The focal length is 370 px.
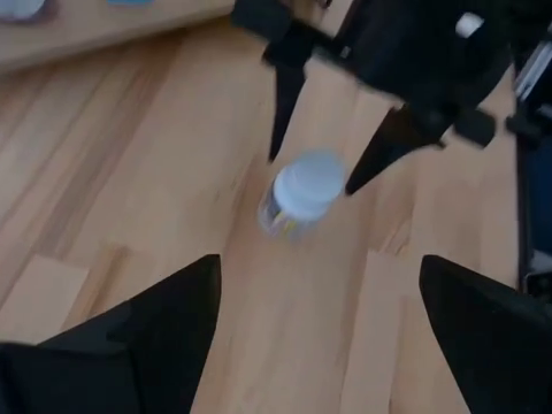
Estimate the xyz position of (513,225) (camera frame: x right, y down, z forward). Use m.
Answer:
(0.296, 0.024, 0.448)

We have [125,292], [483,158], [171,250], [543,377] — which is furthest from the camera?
[483,158]

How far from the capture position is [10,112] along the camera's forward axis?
325mm

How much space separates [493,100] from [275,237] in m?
0.40

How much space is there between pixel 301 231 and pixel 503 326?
10.49 inches

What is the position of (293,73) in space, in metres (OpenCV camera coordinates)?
(0.011, -0.082, 0.228)

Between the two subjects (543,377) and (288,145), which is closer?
(543,377)

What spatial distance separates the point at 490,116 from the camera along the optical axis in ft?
0.76

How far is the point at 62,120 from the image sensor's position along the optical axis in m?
0.34

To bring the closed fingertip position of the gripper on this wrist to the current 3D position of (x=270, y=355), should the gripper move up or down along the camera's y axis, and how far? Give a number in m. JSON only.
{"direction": "down", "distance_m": 0.106}

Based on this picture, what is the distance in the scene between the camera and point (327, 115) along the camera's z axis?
0.42 meters

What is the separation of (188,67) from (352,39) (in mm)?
238

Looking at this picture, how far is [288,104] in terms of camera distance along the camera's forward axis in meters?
0.24

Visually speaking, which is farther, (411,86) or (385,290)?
(385,290)

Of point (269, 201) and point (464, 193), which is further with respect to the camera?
point (464, 193)

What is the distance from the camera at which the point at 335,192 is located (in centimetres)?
27.8

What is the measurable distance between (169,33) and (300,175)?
0.796ft

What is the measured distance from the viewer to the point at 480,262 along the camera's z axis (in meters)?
0.41

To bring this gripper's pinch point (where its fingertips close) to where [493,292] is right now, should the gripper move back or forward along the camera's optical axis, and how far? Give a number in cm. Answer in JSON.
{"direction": "back", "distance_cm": 3.2}

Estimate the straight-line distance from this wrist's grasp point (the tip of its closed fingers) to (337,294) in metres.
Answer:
0.25

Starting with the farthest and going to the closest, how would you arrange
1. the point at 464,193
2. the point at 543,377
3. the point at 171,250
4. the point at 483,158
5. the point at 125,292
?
the point at 483,158 → the point at 464,193 → the point at 171,250 → the point at 125,292 → the point at 543,377

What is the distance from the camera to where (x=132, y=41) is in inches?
15.12

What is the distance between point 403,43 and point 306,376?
0.27 meters

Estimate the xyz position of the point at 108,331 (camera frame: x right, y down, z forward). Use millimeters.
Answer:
(-28, 21, 64)

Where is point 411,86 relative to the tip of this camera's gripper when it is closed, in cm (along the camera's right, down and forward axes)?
(5.3, -8.1, 7.6)

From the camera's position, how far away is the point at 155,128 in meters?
0.36

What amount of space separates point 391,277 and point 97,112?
32.3 centimetres
